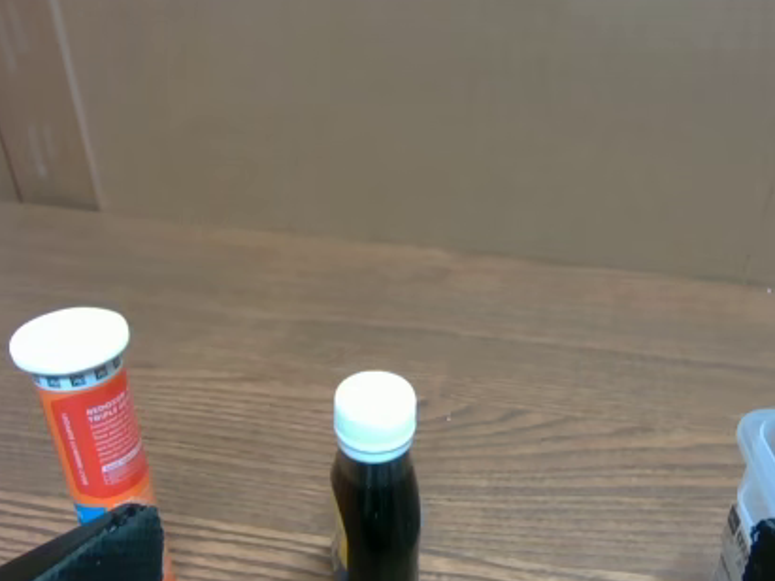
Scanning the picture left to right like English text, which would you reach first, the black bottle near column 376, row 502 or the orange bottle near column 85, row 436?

The orange bottle

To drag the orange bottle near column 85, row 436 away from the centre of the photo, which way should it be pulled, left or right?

Left

